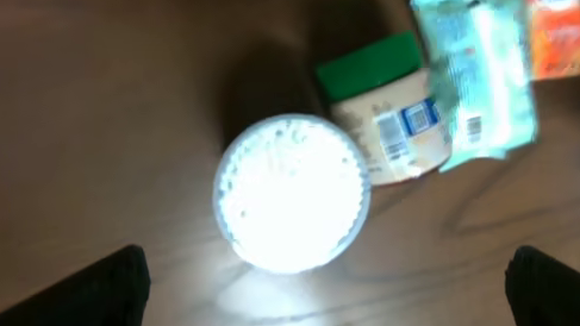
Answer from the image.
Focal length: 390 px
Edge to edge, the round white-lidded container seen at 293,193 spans 8 centimeters.
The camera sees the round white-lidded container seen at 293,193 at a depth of 19 centimeters.
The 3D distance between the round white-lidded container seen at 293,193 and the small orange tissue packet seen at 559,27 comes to 23 centimeters.
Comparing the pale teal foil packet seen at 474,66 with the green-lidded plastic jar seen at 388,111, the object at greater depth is the pale teal foil packet.
